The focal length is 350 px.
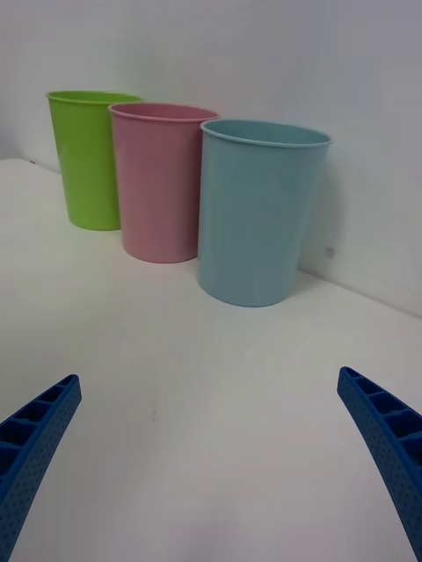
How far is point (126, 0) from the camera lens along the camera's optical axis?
583 millimetres

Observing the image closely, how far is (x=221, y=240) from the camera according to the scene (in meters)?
0.444

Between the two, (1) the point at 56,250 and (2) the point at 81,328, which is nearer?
(2) the point at 81,328

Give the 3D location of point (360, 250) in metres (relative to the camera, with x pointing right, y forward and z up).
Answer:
(0.227, 0.513, 0.049)

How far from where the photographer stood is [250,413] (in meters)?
0.338

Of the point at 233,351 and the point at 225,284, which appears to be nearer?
the point at 233,351

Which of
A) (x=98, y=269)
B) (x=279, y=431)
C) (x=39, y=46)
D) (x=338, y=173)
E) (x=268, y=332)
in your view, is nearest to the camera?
(x=279, y=431)

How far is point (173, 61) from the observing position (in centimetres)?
57.5

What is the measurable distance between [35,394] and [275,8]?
0.555 meters

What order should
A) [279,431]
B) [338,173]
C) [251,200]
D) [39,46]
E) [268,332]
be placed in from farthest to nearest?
[39,46] → [338,173] → [268,332] → [251,200] → [279,431]

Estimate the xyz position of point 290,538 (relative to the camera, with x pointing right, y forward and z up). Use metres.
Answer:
(0.061, 0.249, -0.186)

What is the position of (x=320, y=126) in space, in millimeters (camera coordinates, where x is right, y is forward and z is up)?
(158, 479, 219)

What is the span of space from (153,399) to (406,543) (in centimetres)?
23.3

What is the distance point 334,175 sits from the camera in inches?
19.42

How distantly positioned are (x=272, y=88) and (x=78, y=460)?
0.522 meters

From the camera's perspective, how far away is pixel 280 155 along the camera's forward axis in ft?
1.201

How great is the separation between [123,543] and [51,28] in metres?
0.898

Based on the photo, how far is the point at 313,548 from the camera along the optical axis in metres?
0.245

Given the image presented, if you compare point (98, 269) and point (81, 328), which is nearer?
point (81, 328)

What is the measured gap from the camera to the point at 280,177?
38.3 cm

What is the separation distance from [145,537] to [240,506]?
2.90 inches

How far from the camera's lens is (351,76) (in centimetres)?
43.5

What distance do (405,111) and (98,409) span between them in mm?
485
